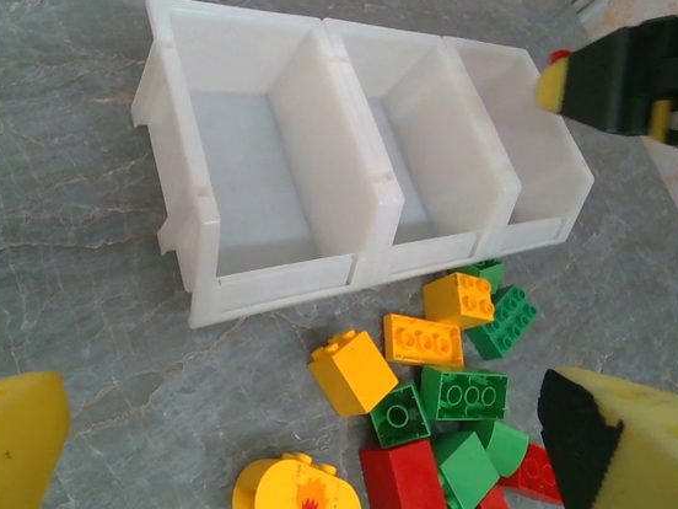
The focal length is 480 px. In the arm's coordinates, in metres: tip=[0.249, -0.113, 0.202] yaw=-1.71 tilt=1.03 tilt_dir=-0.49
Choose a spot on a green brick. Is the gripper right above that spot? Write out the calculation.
Green brick: pixel (399, 419)
Spot straight below the gripper: (117, 440)
Gap right in the picture: about 0.167 m
Gap up in the picture: about 0.015 m
Picture right, in the arm's axes = (cos(yaw), sin(yaw)) = (cos(-1.71), sin(-1.71)) = (-0.139, -0.990)
Picture up, in the arm's axes = (-sin(yaw), cos(yaw)) = (0.990, -0.139)
Move = gap right * picture right + gap up * picture up = 0.167 * (-0.139, -0.990) + 0.015 * (0.990, -0.139) = (-0.008, -0.167) m
New position = tip + move = (0.249, -0.113) + (-0.008, -0.167) = (0.241, -0.280) m
Length of the move = sqrt((-0.008)^2 + (-0.167)^2) = 0.167 m
Lined up (within 0.02 m)? 0.167 >= 0.02, so no
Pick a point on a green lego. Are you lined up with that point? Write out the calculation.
Green lego: pixel (494, 337)
Spot straight below the gripper: (117, 440)
Gap right in the picture: about 0.259 m
Gap up in the picture: about 0.076 m
Picture right, in the arm's axes = (cos(yaw), sin(yaw)) = (cos(-1.71), sin(-1.71)) = (-0.139, -0.990)
Picture up, in the arm's axes = (-sin(yaw), cos(yaw)) = (0.990, -0.139)
Move = gap right * picture right + gap up * picture up = 0.259 * (-0.139, -0.990) + 0.076 * (0.990, -0.139) = (0.039, -0.267) m
New position = tip + move = (0.249, -0.113) + (0.039, -0.267) = (0.288, -0.380) m
Length of the move = sqrt(0.039^2 + (-0.267)^2) = 0.270 m
Lined up (within 0.02 m)? 0.270 >= 0.02, so no
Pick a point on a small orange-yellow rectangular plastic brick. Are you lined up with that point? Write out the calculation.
Small orange-yellow rectangular plastic brick: pixel (350, 368)
Spot straight below the gripper: (117, 440)
Gap right in the picture: about 0.121 m
Gap up in the picture: about 0.041 m
Picture right, in the arm's axes = (cos(yaw), sin(yaw)) = (cos(-1.71), sin(-1.71)) = (-0.139, -0.990)
Picture up, in the arm's axes = (-sin(yaw), cos(yaw)) = (0.990, -0.139)
Move = gap right * picture right + gap up * picture up = 0.121 * (-0.139, -0.990) + 0.041 * (0.990, -0.139) = (0.024, -0.125) m
New position = tip + move = (0.249, -0.113) + (0.024, -0.125) = (0.273, -0.238) m
Length of the move = sqrt(0.024^2 + (-0.125)^2) = 0.127 m
Lined up (within 0.02 m)? 0.127 >= 0.02, so no
